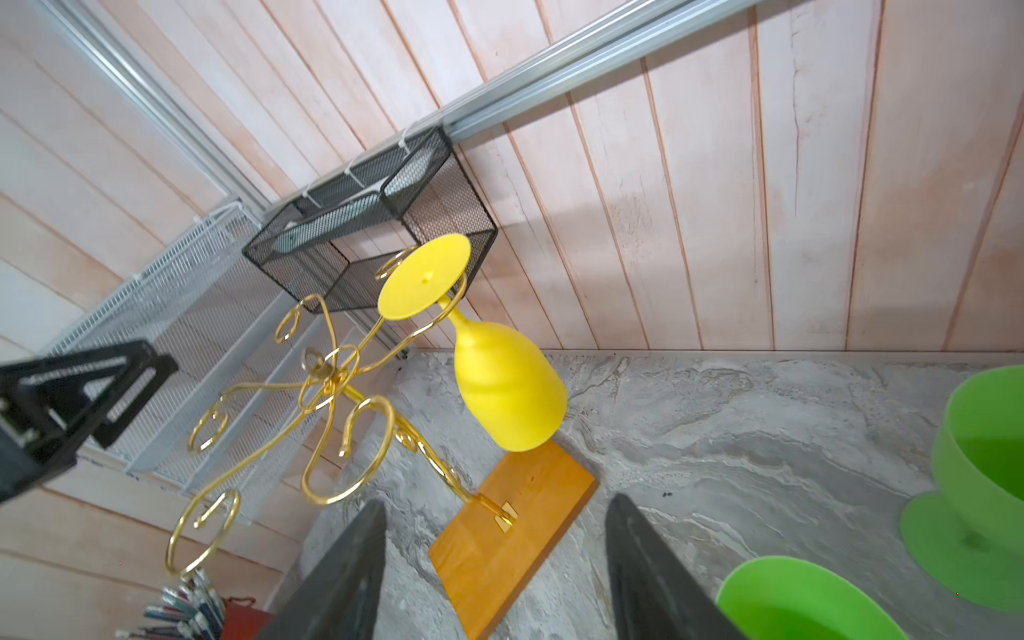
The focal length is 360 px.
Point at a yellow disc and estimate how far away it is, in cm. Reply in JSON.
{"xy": [432, 270], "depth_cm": 24.2}
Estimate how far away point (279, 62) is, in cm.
43.3
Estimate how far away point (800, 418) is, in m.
0.375
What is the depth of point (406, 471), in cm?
61.1
